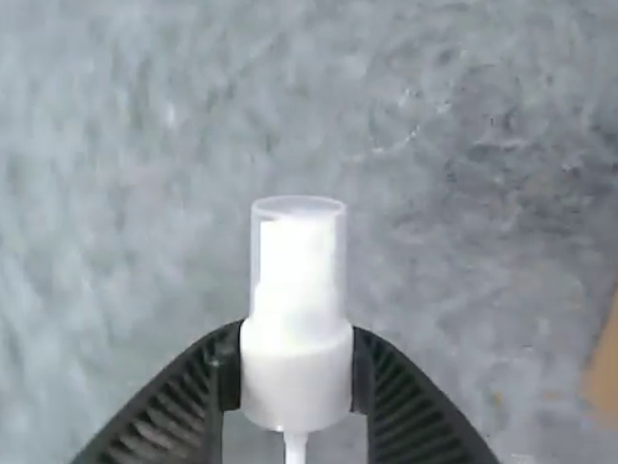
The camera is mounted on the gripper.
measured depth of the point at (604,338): 6.9 inches
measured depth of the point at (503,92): 7.3 inches
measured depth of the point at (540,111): 7.2 inches
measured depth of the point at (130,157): 8.3 inches
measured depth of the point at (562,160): 7.2 inches
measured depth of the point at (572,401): 7.0 inches
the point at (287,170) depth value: 7.8 inches
